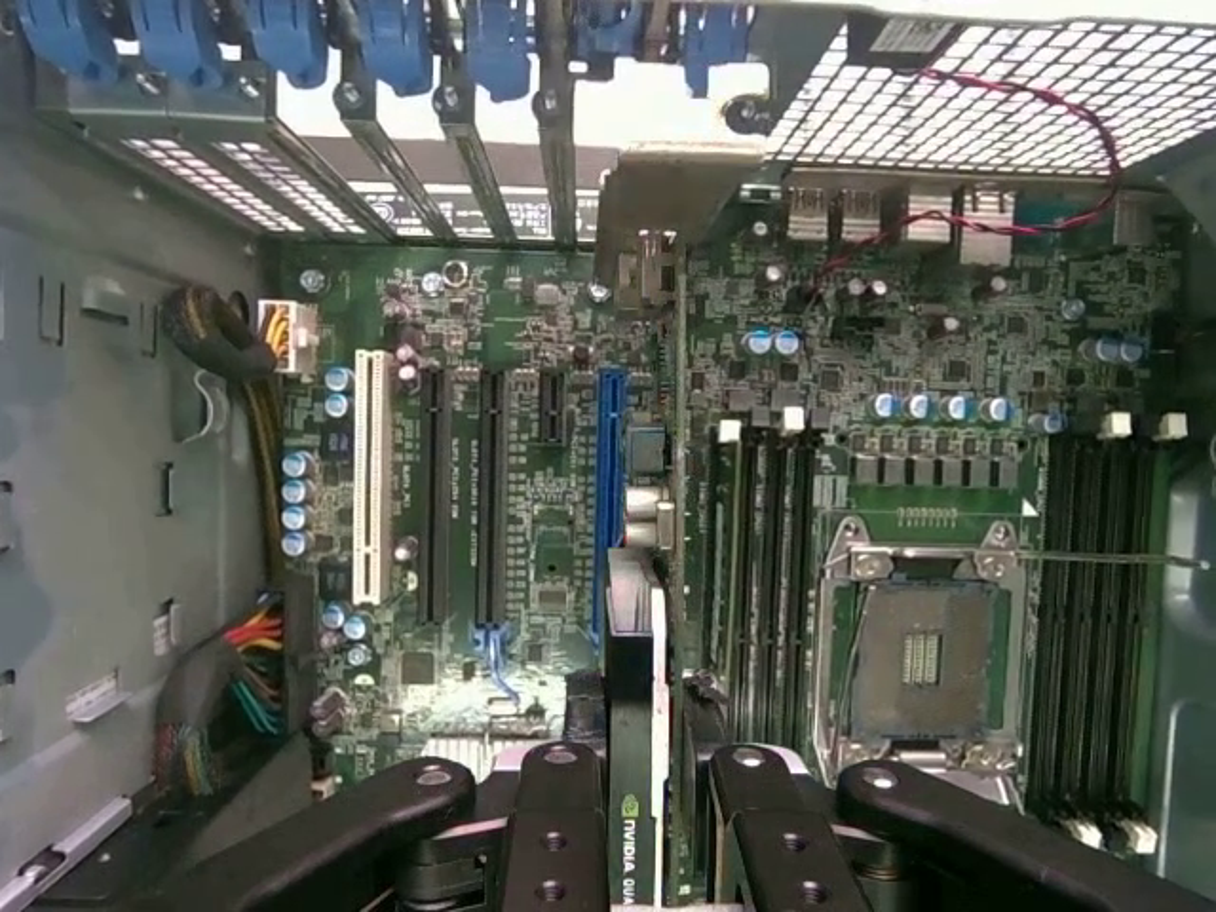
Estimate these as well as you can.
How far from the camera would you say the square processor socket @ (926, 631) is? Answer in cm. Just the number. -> 27.1
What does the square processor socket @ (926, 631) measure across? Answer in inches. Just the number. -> 1.9
